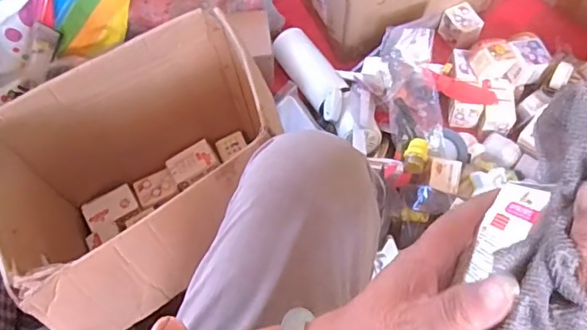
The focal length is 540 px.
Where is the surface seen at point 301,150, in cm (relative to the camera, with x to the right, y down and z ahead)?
(0.7, -1.3, 47.1)

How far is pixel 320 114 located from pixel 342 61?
0.181 metres

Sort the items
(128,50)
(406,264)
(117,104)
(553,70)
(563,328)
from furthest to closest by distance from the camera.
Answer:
(553,70) → (117,104) → (128,50) → (406,264) → (563,328)

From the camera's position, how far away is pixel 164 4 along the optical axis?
1.080 m

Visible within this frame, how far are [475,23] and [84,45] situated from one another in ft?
2.568

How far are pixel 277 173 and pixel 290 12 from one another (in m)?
0.883

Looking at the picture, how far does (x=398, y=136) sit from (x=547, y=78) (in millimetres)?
307

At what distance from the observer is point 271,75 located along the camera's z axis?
105.9 centimetres

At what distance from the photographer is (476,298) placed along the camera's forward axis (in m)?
0.231

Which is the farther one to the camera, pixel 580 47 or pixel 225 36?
pixel 580 47

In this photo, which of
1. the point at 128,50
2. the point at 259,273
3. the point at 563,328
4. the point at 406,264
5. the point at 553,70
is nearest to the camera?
the point at 563,328

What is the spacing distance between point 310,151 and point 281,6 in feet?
2.870

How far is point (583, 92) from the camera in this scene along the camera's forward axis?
0.238 m

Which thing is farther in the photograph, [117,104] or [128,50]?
[117,104]

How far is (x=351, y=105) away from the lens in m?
0.955

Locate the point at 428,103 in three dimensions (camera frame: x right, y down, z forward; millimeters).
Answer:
(239, -109, 948)

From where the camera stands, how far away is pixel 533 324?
0.238 m

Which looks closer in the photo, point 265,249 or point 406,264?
point 406,264

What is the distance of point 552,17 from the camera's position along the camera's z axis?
1163mm

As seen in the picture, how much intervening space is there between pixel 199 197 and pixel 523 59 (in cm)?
69.7

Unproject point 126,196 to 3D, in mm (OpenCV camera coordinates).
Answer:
(-274, 52, 884)

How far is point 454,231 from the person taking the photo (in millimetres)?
290

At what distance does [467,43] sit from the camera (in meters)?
1.112
